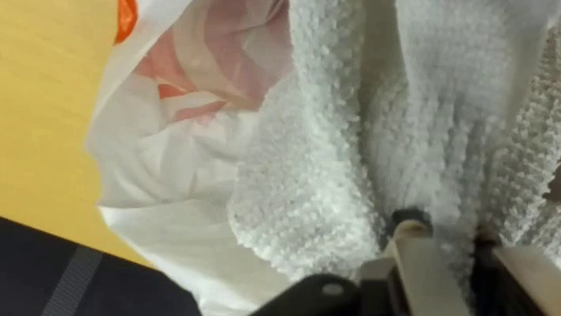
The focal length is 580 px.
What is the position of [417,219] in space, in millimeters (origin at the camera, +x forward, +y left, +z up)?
(149, -36, -16)

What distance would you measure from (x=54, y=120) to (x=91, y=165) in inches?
2.32

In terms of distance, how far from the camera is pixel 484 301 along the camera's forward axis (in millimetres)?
135

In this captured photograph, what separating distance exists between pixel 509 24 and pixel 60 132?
18.78 inches

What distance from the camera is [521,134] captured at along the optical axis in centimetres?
14.8

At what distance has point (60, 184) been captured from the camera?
23.75 inches

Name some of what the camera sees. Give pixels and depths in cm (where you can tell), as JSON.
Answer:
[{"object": "bag", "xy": [180, 198]}, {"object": "towel", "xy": [464, 41], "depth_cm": 14.4}]

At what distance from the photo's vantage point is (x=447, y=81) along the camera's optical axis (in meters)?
0.14

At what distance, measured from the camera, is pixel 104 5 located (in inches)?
16.58

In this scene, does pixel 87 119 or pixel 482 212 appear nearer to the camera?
pixel 482 212

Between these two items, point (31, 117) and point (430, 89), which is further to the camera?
point (31, 117)

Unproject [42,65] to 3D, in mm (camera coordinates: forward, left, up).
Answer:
(485, 189, 74)

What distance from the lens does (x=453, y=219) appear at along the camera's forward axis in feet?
0.47

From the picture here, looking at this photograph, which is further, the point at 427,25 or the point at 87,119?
the point at 87,119

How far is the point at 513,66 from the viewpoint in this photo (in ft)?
0.47

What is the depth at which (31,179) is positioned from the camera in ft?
2.01
